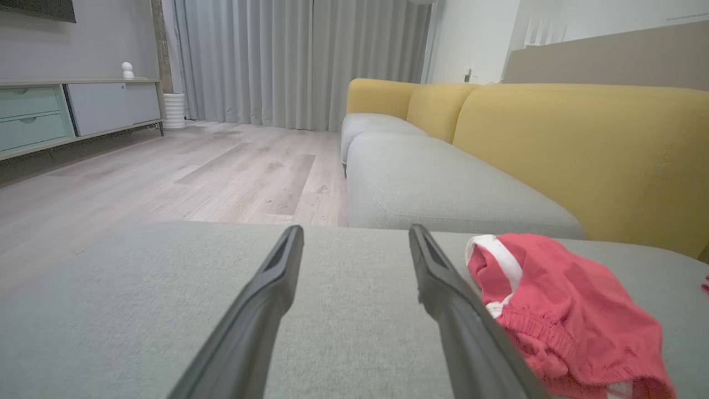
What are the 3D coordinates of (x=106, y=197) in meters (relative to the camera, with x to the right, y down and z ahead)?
(-1.186, -0.064, 1.255)

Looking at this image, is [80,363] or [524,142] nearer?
[80,363]

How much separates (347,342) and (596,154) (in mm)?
835

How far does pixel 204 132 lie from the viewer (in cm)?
280.5

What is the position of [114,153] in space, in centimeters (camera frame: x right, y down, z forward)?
(-173.3, -41.3, 189.4)

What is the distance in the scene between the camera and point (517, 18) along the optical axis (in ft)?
5.021

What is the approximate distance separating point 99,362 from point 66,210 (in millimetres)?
1397

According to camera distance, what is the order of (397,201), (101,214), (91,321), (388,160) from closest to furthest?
(91,321) < (397,201) < (388,160) < (101,214)

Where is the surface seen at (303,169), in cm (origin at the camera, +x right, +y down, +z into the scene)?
(-36.3, -29.3, 193.1)

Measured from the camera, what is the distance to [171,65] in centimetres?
290.3

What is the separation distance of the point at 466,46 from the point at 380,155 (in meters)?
1.827

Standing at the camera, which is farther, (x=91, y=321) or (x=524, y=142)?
(x=524, y=142)

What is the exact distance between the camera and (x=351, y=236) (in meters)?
0.418

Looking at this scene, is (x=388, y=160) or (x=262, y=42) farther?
(x=262, y=42)

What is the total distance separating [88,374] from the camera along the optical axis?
0.191 m

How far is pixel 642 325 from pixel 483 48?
2.210 meters

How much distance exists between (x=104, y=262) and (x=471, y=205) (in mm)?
674

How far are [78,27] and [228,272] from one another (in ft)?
9.327

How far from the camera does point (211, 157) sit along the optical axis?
203.5 cm

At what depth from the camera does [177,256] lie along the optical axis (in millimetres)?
334

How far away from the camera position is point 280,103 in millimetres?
3425

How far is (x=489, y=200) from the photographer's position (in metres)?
0.674

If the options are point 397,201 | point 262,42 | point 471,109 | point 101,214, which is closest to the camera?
point 397,201
